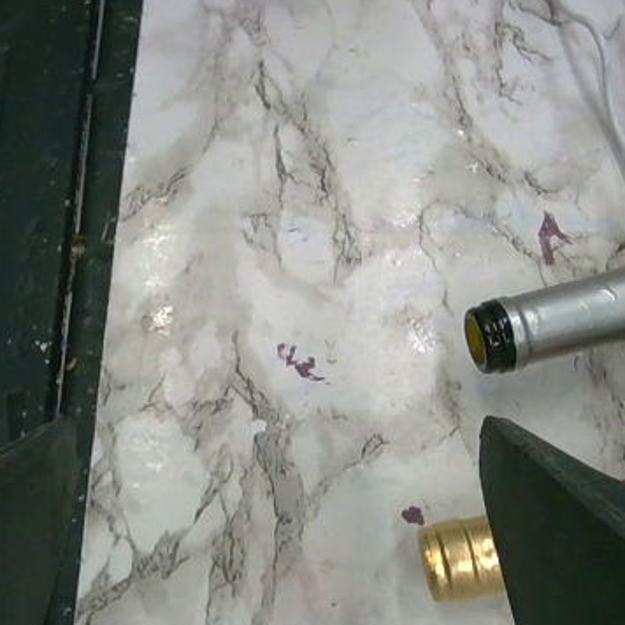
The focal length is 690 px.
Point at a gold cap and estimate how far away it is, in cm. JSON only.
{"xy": [459, 548], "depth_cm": 24.6}
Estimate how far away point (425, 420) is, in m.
0.302
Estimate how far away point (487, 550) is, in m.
0.245
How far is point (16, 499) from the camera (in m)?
0.118
